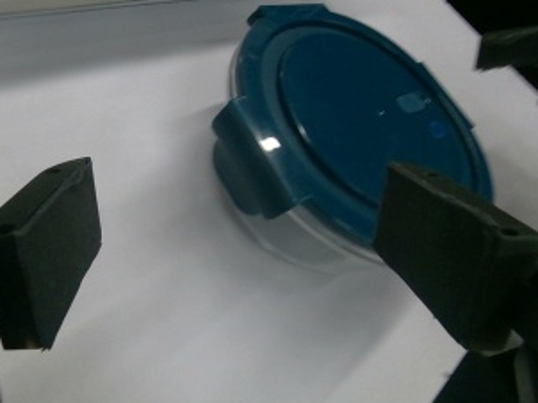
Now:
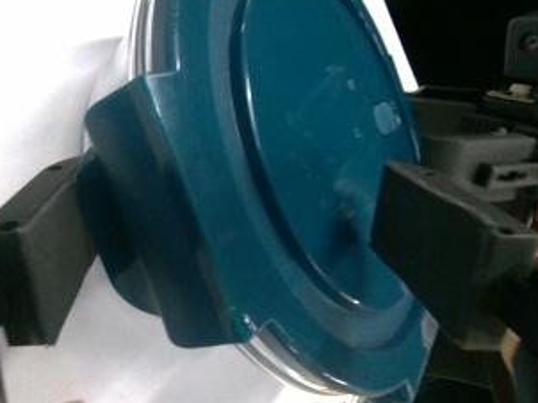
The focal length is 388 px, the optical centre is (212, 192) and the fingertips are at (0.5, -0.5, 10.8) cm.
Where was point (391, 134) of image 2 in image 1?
[419, 112]
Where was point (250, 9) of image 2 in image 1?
[283, 64]
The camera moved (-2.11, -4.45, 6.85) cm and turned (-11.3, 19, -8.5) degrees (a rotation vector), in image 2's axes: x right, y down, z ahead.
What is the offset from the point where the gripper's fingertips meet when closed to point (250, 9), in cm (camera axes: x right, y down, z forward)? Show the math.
Same point in image 1: (283, 64)
Lens distortion: small
Without the rotation = (283, 64) rotated by (11.3, -19, 8.5) degrees = (179, -22)
Shift in x = 179 - 250 = -71 px
Pixels from centre = 179 - 212 = -33 px
Depth = (focal length · move right - pixels from centre · move ahead) / shift = (388 · (-2.11) - (-33) · 6.85) / (-71) = (-818.68 - (-226.05)) / (-71) = -592.63 / (-71) = 8.3 cm
Right of the camera = (x - centre x) · depth / focal length = (250 - 212) · 8.3 / 388 = 0.8 cm
Down from the camera = (y - centre y) · depth / focal length = (9 - 192) · 8.3 / 388 = -3.9 cm
Offset = (right, down, depth) - fingertips = (0.8, -3.9, 8.3) - (0.5, -0.5, 10.8) = (0.3, -3.4, -2.5) cm
Between the fingers? no
